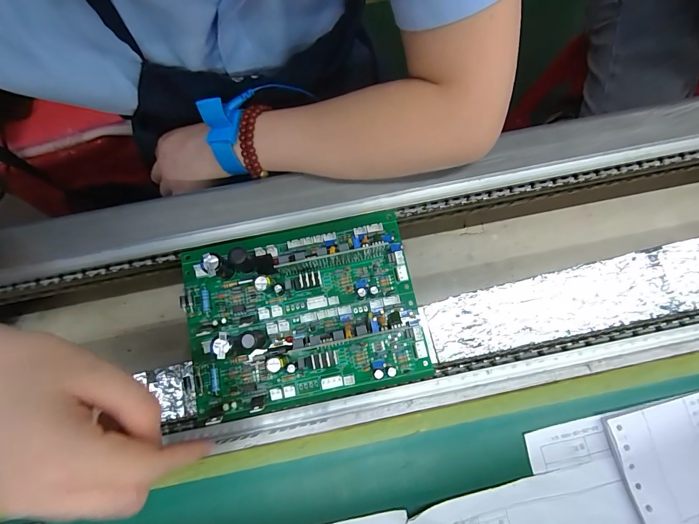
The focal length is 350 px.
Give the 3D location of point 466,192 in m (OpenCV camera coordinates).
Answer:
(0.100, -0.059, 0.300)

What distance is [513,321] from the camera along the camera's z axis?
368 mm

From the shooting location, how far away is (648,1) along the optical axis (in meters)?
0.523

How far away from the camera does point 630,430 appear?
0.237 m

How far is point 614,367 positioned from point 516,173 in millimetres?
163

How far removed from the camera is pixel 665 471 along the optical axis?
0.771 ft

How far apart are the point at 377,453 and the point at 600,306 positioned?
0.938ft

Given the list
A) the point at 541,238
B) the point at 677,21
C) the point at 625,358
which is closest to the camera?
the point at 625,358

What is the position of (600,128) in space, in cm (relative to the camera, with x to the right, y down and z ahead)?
(21.5, -11.4, 30.3)

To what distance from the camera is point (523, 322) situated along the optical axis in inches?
14.44

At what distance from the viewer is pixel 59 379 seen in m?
0.159

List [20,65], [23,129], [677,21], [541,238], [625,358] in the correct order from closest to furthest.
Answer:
[20,65]
[625,358]
[541,238]
[677,21]
[23,129]

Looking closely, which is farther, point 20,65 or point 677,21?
point 677,21

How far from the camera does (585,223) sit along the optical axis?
15.58 inches

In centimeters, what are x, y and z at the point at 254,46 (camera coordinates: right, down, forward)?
(-7.5, -17.1, 27.9)

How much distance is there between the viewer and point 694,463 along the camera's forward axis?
0.777 feet

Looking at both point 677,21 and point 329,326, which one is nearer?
point 329,326

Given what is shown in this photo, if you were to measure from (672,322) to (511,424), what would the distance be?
156 mm

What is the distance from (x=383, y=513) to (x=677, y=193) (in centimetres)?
46.0

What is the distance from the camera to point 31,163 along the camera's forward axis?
24.94 inches

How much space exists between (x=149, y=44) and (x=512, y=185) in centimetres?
29.7

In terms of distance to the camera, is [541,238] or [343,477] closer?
[343,477]

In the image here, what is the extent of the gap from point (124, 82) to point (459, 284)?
0.358 meters
